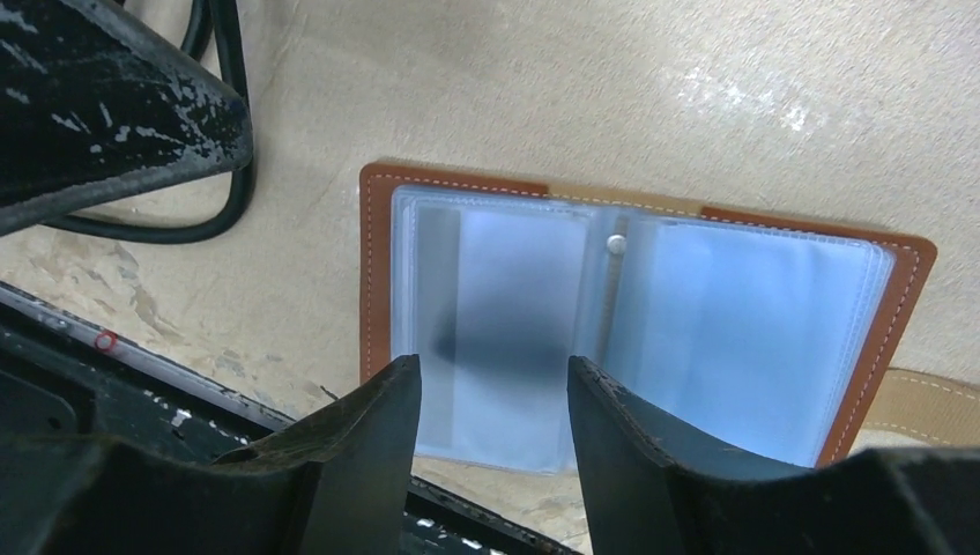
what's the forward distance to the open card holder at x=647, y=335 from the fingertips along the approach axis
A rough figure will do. 1 centimeter
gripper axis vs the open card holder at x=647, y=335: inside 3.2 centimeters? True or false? False
